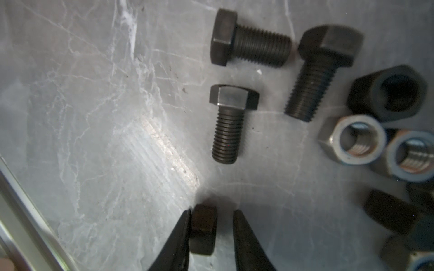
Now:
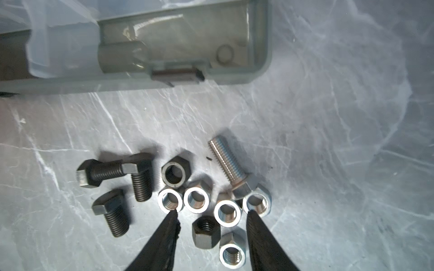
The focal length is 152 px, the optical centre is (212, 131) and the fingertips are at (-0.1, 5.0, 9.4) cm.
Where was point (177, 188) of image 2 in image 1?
[388, 120]
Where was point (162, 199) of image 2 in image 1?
[343, 131]
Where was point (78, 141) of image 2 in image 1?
out of view
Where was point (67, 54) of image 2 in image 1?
out of view
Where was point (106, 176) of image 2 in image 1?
[254, 53]
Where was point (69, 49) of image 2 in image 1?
out of view
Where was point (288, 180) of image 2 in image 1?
out of view
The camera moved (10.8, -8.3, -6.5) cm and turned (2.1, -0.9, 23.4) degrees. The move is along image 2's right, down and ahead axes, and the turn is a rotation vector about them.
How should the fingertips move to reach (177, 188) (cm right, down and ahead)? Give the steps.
Match in image 1: (388, 120)
Lens distortion: small
Corrected for the turn = (388, 120) rotated by (-2.1, 0.9, -23.4) degrees = (374, 55)
Disparity in x = 374 - 177 = 197 px
Pixels from centre = 374 - 212 = 162 px
Depth = (focal length * move right - pixels from centre * move ahead) / disparity = (152 * 10.8 - 162 * (-6.5)) / 197 = (1641.6 - (-1053)) / 197 = 2694.6 / 197 = 13.7 cm
Right of the camera ~ -3.1 cm
Down from the camera ~ 4.8 cm
From the fingertips = (right, down, depth) - fingertips = (-3.1, 4.8, 13.7) - (-0.1, 5.0, 9.4) = (-3.0, -0.2, 4.3) cm
Between the fingers? no
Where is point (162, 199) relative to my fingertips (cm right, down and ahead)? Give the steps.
Match in image 1: (343, 131)
Lens distortion: small
Corrected for the turn = (343, 131) rotated by (-2.1, 0.9, -23.4) degrees = (337, 84)
Disparity in x = 337 - 162 = 175 px
Pixels from centre = 337 - 212 = 125 px
Depth = (focal length * move right - pixels from centre * move ahead) / disparity = (152 * 10.8 - 125 * (-6.5)) / 175 = (1641.6 - (-812.5)) / 175 = 2454.1 / 175 = 14.0 cm
Right of the camera ~ -4.5 cm
Down from the camera ~ 5.8 cm
From the fingertips = (right, down, depth) - fingertips = (-4.5, 5.8, 14.0) - (-0.1, 5.0, 9.4) = (-4.4, 0.8, 4.6) cm
Between the fingers? no
